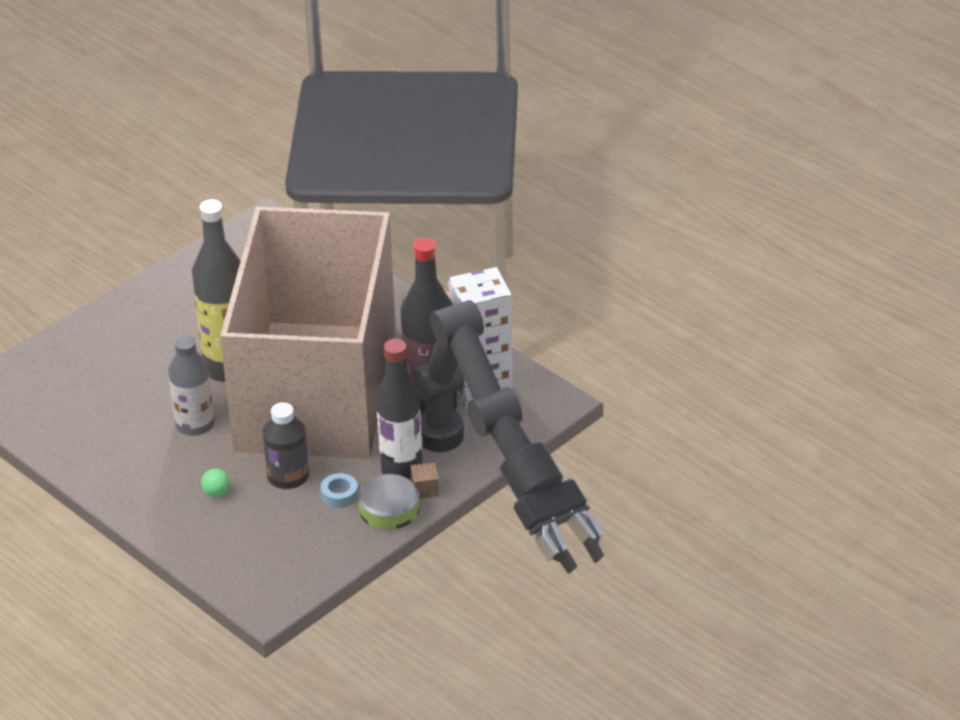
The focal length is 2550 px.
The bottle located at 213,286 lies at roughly 3.71 m from the camera.
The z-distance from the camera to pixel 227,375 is 3.62 m.
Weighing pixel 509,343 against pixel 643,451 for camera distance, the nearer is pixel 509,343.
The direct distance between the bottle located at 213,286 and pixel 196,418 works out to 0.19 m.
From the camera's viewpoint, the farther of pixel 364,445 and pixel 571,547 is pixel 571,547.
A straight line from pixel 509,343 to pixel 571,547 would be 1.15 m long.
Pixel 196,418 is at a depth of 3.72 m.
